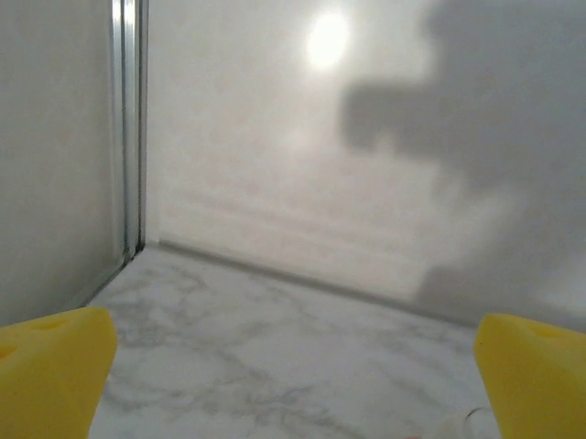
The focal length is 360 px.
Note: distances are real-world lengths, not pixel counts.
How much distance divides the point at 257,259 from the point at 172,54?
32.4 centimetres

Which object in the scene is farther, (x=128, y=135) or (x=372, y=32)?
(x=128, y=135)

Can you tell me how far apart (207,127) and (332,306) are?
31.5 centimetres

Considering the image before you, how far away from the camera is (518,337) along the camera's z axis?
0.254 ft

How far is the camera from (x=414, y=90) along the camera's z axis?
43.7 cm

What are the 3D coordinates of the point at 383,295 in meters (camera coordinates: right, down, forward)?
(0.148, 0.126, 0.579)

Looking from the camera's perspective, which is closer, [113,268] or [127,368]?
[127,368]

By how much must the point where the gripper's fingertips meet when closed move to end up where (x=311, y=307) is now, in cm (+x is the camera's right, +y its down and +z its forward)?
(2.8, 10.0, 42.3)

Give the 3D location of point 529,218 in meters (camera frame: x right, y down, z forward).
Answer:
(0.326, 0.000, 0.487)

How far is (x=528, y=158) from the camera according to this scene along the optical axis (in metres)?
0.45

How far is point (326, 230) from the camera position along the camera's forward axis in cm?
54.5

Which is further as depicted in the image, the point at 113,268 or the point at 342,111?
the point at 113,268

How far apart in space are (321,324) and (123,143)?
0.38 metres

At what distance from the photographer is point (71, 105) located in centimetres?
39.6

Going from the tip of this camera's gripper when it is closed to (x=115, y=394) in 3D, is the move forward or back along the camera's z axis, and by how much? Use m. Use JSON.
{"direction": "forward", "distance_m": 0.253}

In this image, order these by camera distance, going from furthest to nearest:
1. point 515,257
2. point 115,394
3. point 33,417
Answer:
1. point 515,257
2. point 115,394
3. point 33,417

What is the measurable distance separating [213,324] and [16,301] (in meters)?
0.22

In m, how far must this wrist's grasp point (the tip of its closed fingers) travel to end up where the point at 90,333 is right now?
0.05

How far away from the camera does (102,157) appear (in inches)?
18.80

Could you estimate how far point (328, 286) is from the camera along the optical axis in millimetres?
573

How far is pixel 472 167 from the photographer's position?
46.9 centimetres

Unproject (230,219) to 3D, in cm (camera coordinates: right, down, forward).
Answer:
(-9.7, 0.2, 56.5)

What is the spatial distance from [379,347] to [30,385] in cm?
46.1

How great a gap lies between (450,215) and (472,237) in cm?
4.9

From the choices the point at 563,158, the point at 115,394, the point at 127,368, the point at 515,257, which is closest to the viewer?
the point at 115,394

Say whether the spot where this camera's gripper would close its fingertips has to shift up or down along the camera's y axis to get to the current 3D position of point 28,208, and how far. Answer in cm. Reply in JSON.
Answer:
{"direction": "up", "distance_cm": 4.0}

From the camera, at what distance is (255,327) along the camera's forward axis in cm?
46.3
